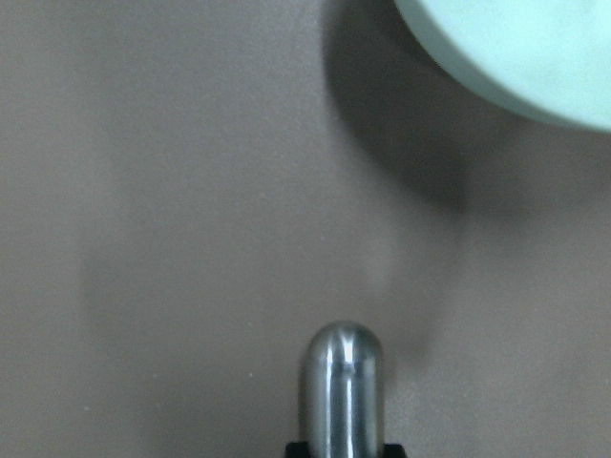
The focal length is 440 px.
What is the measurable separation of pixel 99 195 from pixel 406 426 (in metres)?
0.14

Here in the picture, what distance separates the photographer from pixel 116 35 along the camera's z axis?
0.15m

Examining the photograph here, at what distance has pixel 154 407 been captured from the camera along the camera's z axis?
0.542 feet

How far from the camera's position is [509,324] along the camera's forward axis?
6.51 inches

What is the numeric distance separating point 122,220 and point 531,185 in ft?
0.49

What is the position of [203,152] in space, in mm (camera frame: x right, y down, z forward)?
(-37, -27, 157)

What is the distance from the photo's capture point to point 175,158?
0.516 feet

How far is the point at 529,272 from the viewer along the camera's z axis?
0.538ft

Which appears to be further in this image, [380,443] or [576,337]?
[576,337]

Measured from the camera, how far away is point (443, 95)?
157 millimetres

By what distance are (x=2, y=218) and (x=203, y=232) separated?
7.2 cm

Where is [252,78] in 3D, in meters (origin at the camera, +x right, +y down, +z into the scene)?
(-0.019, -0.052, 0.155)

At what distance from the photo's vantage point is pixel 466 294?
16.4 cm

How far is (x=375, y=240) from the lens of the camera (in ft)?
0.53

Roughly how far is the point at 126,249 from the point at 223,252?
3.5 centimetres

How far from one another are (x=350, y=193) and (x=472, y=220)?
46 mm

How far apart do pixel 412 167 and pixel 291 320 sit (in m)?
0.07

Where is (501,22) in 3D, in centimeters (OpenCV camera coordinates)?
(6.5, -6.8, 14.6)

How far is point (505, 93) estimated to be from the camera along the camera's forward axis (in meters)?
0.10
